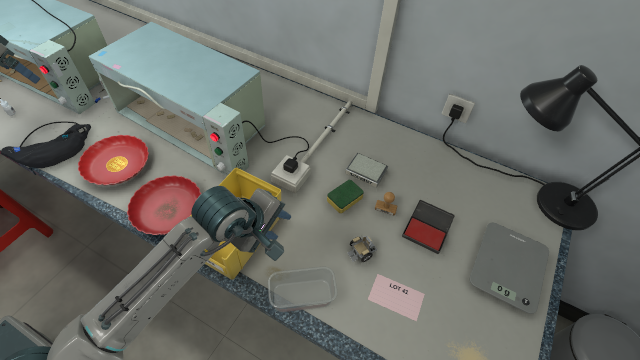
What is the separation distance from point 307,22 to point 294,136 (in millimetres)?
387

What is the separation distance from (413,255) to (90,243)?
5.021 ft

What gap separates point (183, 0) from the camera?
1518 mm

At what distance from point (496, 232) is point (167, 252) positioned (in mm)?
885

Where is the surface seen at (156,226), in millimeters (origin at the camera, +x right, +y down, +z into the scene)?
(-453, 129, 1060)

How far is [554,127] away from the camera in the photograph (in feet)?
2.915

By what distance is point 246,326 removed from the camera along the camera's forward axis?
1589 millimetres

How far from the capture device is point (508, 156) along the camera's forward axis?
125.6cm

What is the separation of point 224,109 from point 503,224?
2.817 feet

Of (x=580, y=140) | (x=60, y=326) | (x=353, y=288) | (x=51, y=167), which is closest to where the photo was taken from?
(x=353, y=288)

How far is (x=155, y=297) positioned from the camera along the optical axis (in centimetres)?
56.3

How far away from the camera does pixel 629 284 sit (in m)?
1.370

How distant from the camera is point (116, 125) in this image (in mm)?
1297

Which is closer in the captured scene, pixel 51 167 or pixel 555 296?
pixel 555 296

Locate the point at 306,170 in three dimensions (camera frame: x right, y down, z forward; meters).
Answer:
(-0.041, -0.029, 1.156)

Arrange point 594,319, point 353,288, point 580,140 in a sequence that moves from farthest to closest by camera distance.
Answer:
point 594,319 > point 580,140 > point 353,288

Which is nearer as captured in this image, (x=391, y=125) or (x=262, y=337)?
(x=391, y=125)

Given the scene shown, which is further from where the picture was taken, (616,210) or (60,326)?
(60,326)

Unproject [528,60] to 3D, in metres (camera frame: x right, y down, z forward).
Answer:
(0.555, -0.318, 1.019)

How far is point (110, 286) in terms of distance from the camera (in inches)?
65.76

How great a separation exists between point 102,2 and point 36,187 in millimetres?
996

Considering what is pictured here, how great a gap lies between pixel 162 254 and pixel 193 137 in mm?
755

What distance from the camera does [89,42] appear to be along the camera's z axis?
132.4 cm
